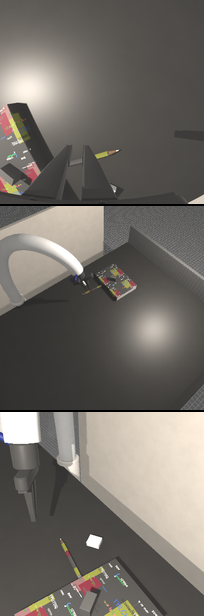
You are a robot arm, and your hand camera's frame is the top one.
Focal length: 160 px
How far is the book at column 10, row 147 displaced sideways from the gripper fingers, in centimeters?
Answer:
15 to the left
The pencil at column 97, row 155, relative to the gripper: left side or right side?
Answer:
right
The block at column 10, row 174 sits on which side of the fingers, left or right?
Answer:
left
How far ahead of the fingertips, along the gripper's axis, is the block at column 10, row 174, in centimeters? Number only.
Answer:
10
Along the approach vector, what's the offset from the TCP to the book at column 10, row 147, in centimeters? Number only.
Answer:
12
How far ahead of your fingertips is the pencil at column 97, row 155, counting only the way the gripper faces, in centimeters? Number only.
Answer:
11
